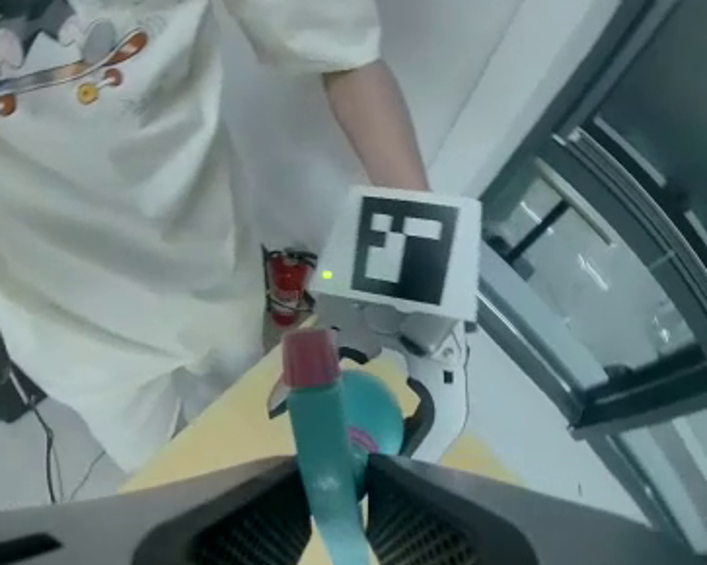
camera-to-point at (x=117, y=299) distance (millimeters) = 229
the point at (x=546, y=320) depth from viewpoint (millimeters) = 1235
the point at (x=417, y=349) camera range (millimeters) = 162
